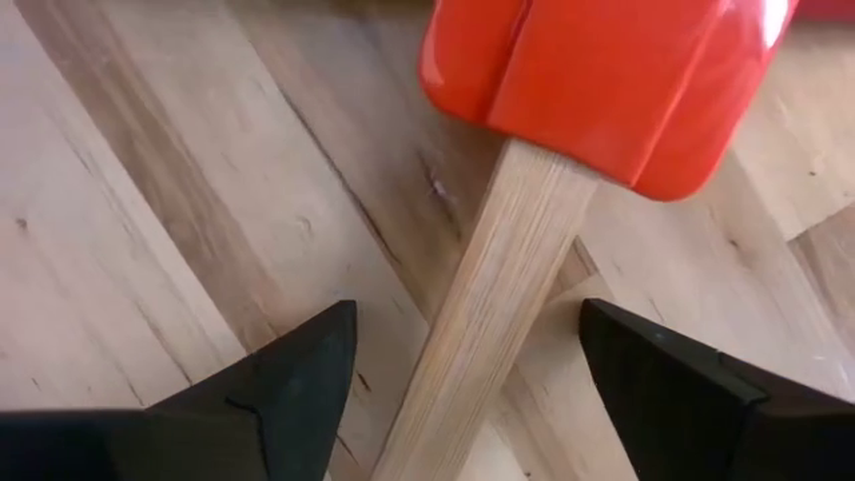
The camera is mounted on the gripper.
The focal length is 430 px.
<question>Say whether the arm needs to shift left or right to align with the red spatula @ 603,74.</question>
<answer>right</answer>
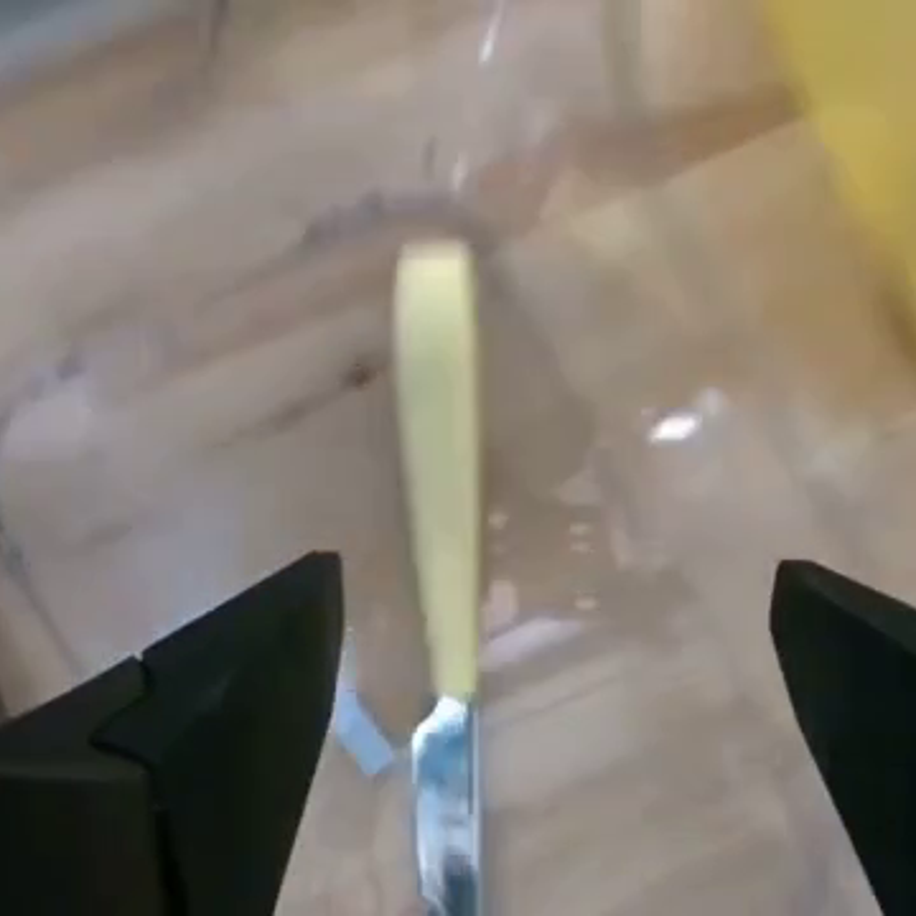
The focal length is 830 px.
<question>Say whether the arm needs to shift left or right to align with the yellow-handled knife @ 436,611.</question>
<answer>left</answer>
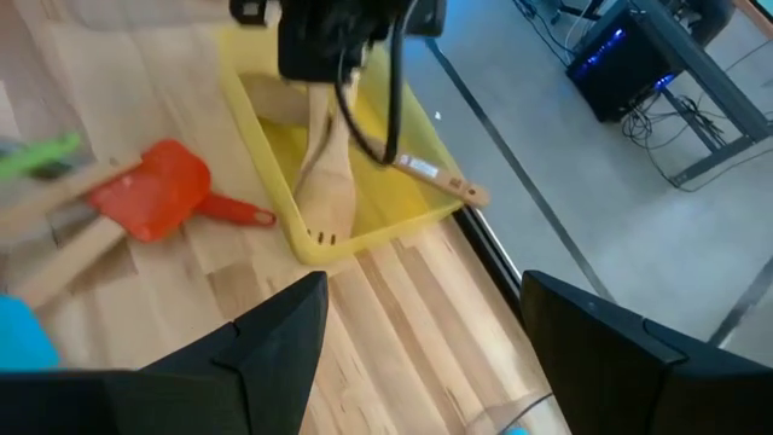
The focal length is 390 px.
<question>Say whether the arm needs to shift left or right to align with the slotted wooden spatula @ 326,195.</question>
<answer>left</answer>
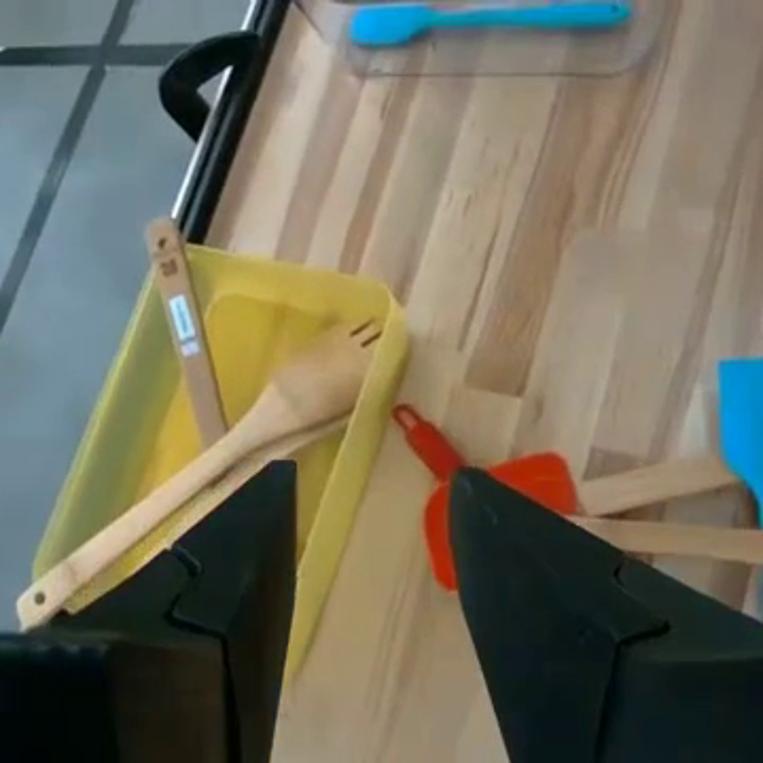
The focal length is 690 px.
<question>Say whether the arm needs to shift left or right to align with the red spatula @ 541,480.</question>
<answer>right</answer>
